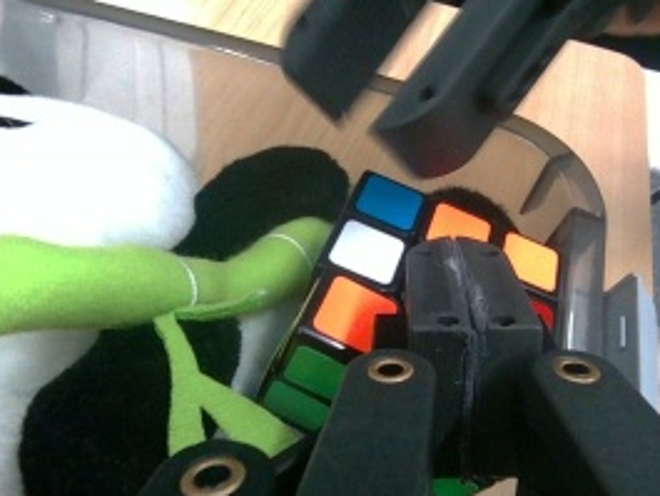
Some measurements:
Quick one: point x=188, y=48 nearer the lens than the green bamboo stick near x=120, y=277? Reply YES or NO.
NO
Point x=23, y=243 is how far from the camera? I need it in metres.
0.111 metres
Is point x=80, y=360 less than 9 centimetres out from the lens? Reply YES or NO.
NO
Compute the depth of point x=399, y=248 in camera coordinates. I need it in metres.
0.112 metres
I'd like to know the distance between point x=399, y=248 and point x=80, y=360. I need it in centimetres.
8.1 centimetres
